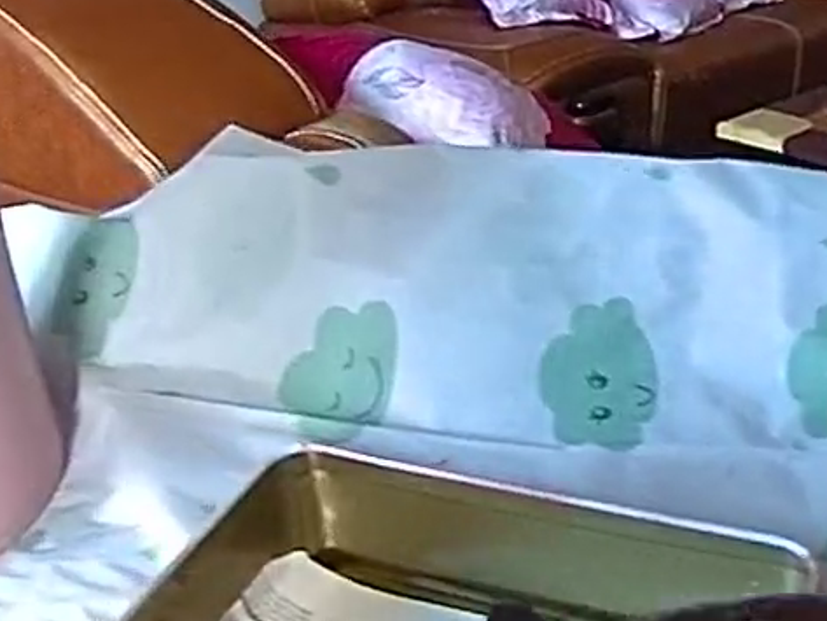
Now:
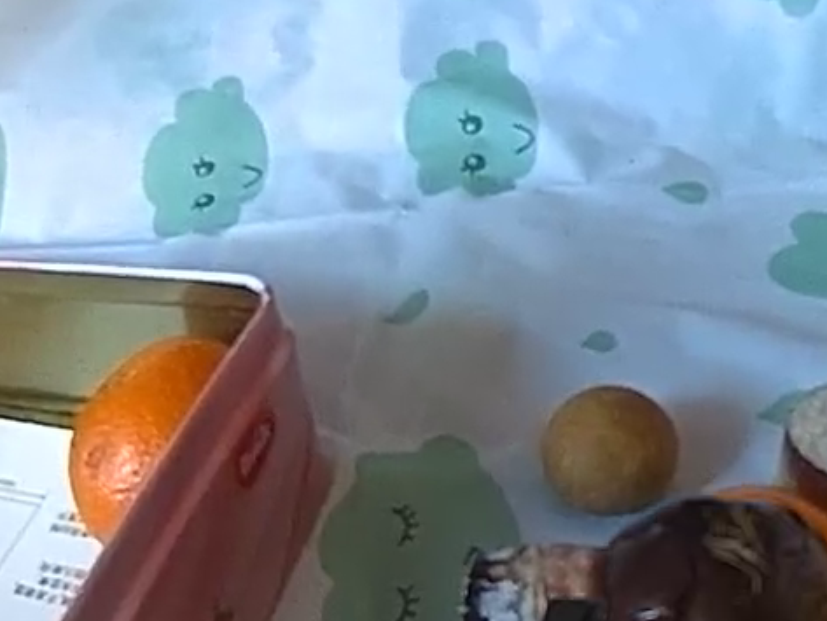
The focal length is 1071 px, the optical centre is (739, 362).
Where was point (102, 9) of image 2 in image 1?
[485, 207]
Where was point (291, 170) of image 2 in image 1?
[681, 396]
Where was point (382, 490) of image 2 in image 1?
out of view
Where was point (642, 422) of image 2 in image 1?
out of view
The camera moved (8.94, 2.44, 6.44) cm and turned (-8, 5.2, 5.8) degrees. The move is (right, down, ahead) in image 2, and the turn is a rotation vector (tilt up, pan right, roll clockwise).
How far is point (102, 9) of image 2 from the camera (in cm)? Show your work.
Match in image 1: (485, 207)
Lens distortion: too large to triangulate
Depth ≈ 33.1 cm
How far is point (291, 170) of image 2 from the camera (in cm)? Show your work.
Match in image 1: (681, 396)
Lens distortion: too large to triangulate
Depth ≈ 32.8 cm
